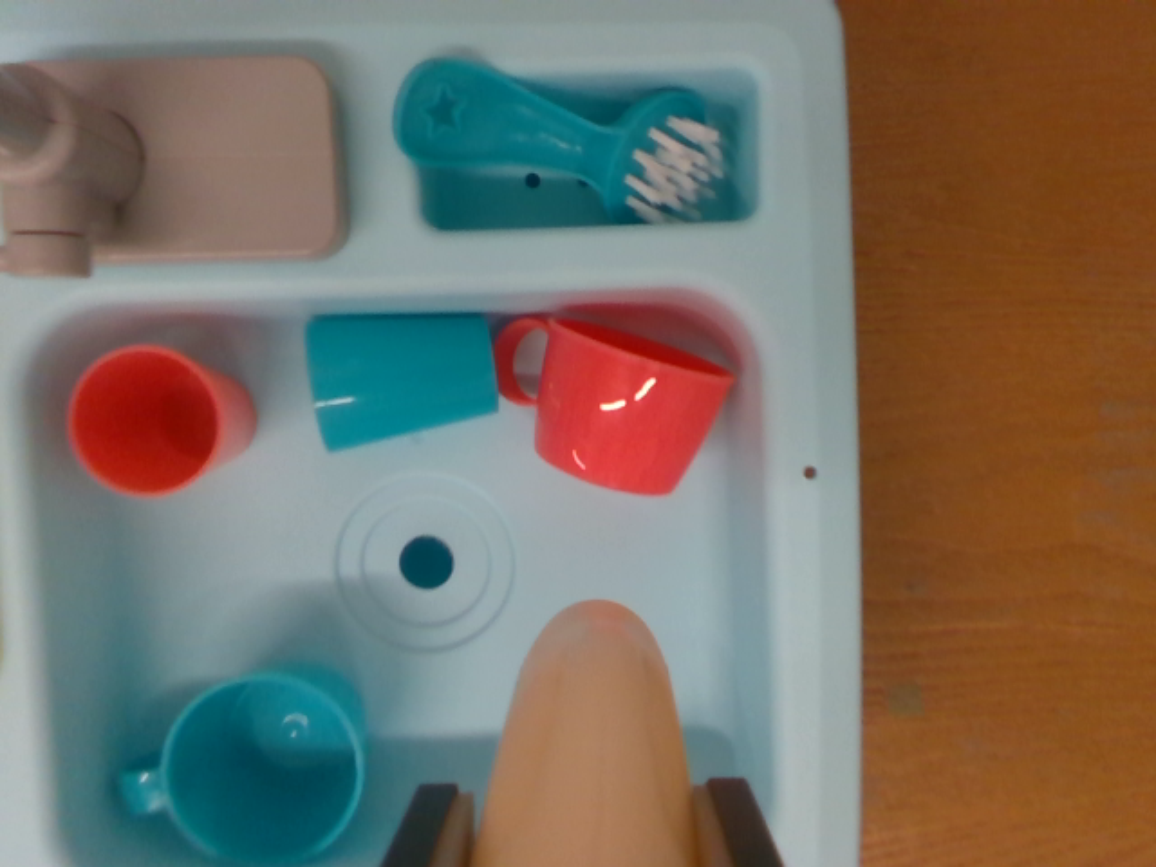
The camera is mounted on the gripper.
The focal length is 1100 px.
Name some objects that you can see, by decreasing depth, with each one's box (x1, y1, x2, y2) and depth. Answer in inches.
- light blue toy sink: [0, 0, 860, 867]; 14.4 in
- teal cup: [119, 668, 365, 865]; 14.0 in
- red cup: [69, 345, 256, 497]; 13.3 in
- teal cup: [305, 314, 499, 452]; 12.7 in
- red cup: [495, 316, 733, 495]; 12.3 in
- teal scrub brush: [394, 60, 724, 224]; 12.1 in
- beige toy faucet: [0, 65, 143, 276]; 9.4 in

